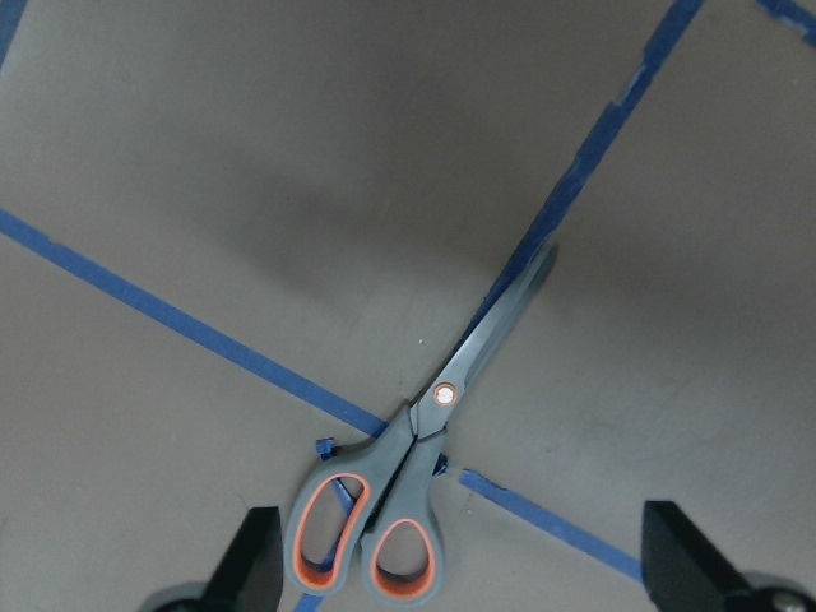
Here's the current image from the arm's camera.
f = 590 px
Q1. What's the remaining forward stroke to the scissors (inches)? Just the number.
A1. 4.1

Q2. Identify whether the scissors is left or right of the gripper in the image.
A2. left

